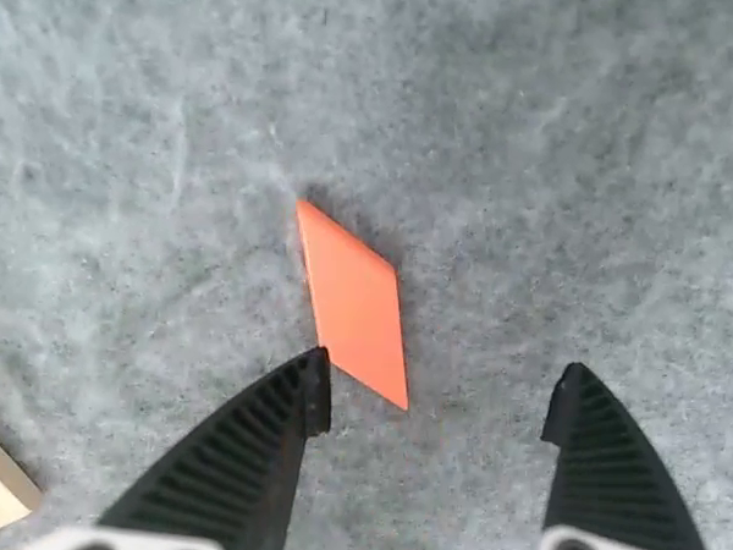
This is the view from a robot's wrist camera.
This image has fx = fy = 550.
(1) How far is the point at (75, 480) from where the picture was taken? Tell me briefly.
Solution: The point at (75, 480) sits 8.0 inches from the camera.
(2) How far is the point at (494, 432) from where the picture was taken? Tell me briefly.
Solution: The point at (494, 432) sits 7.7 inches from the camera.
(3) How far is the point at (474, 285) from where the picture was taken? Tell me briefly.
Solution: The point at (474, 285) sits 6.9 inches from the camera.
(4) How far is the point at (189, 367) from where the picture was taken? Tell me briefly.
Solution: The point at (189, 367) sits 7.3 inches from the camera.
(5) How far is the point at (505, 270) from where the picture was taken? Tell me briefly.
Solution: The point at (505, 270) sits 6.8 inches from the camera.
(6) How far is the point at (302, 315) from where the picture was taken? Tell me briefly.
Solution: The point at (302, 315) sits 7.0 inches from the camera.
